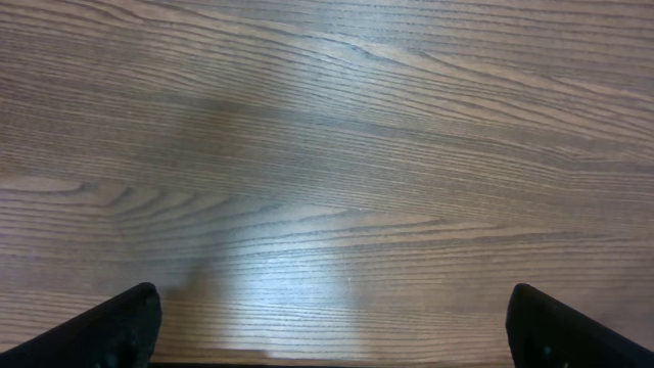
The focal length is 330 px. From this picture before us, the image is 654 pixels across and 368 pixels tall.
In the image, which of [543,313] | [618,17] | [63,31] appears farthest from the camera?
[618,17]

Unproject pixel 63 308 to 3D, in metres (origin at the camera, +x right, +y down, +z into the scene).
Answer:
(-0.274, 0.127, 0.340)

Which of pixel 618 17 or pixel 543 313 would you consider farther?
pixel 618 17

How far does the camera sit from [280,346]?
15.23 inches

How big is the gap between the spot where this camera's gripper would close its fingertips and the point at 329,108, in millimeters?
244

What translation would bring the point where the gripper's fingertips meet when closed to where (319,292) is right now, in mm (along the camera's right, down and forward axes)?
(-9, 87, 277)

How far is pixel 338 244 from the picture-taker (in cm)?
35.8

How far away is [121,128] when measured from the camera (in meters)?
0.297

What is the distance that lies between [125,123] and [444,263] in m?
0.359

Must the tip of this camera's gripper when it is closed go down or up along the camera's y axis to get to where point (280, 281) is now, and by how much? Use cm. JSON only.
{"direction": "down", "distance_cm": 7.2}

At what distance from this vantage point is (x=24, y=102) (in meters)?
0.281

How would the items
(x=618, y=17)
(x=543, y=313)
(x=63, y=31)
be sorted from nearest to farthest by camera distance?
(x=543, y=313) → (x=63, y=31) → (x=618, y=17)

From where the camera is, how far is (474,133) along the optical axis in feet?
1.118

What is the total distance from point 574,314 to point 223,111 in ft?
0.961

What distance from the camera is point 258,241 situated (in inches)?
13.57

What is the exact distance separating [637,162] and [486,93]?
210 millimetres

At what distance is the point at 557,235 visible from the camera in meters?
0.392

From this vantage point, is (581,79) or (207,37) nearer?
(207,37)

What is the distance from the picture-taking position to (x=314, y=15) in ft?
0.953

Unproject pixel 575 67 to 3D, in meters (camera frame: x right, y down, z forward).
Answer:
(0.252, -0.119, 0.334)

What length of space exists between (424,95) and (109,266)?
358 mm

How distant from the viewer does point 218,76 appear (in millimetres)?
294

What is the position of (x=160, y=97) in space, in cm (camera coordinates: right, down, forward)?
(-14.9, -7.8, 29.4)

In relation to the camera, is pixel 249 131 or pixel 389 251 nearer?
pixel 249 131

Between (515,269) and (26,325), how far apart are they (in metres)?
0.543

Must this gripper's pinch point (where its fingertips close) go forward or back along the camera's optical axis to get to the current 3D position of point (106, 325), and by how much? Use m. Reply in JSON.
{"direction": "back", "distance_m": 0.020}

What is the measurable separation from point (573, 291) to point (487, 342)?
0.418ft
